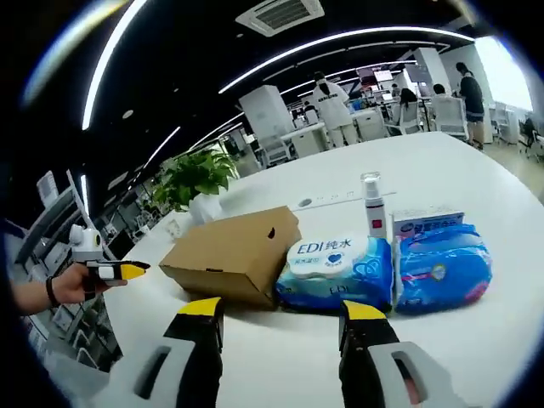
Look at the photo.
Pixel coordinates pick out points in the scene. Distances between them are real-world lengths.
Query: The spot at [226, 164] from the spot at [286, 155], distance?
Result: roughly 2.703 metres
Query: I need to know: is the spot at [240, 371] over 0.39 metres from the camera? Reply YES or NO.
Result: NO
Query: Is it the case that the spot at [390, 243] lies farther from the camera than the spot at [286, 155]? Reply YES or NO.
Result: NO
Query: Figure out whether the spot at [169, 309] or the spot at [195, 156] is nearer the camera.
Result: the spot at [169, 309]
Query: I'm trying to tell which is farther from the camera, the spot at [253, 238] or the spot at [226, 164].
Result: the spot at [226, 164]
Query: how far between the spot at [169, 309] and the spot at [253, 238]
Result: roughly 0.303 metres
